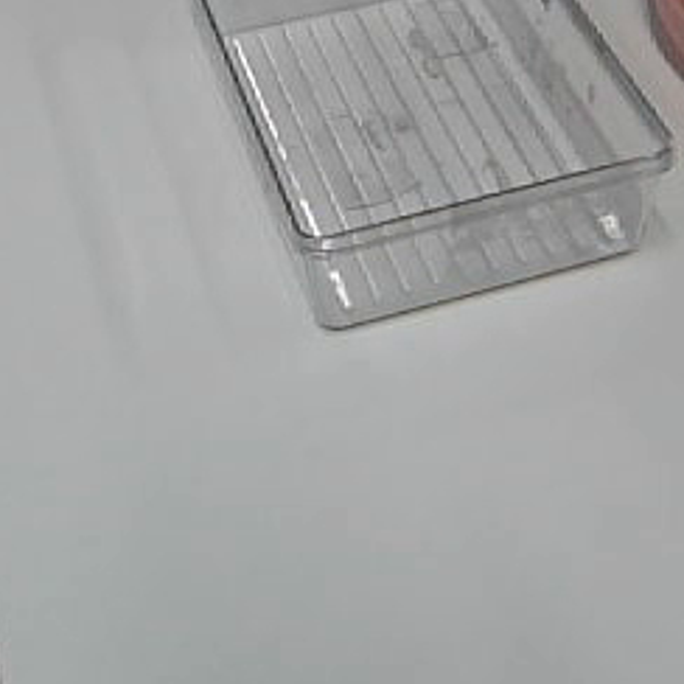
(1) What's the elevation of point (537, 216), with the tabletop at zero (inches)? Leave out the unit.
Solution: 1.1
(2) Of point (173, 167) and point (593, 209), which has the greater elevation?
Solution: point (593, 209)
